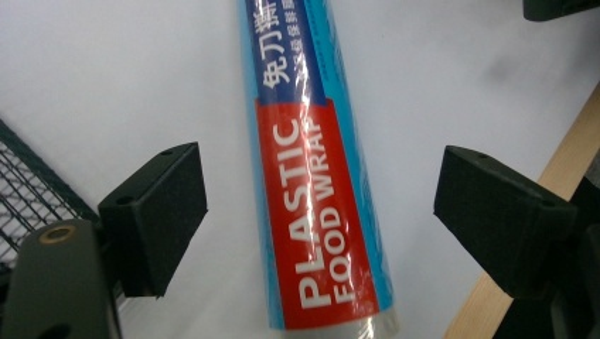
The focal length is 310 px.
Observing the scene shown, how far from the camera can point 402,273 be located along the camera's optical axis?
181mm

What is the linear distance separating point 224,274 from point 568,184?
231mm

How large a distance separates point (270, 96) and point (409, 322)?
0.479 ft

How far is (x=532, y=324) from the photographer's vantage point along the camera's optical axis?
17.4 centimetres

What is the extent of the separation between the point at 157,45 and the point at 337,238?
0.191 m

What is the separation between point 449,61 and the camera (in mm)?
227

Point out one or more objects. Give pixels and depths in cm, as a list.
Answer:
- roll [321,212]: 12.8 cm

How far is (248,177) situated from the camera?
19.4cm

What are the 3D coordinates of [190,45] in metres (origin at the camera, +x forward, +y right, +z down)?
(0.221, -0.079, -0.090)

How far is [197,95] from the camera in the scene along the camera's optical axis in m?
0.209

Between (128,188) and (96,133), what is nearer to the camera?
(128,188)

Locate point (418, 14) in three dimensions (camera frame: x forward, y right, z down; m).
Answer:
(0.238, 0.092, -0.121)

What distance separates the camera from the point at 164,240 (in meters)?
0.077

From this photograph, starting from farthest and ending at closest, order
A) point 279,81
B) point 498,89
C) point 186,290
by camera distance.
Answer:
point 498,89 > point 186,290 > point 279,81

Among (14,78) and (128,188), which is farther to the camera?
(14,78)

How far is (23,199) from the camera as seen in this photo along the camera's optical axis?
0.180 metres

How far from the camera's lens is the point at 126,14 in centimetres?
22.6

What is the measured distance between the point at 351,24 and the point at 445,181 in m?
0.175
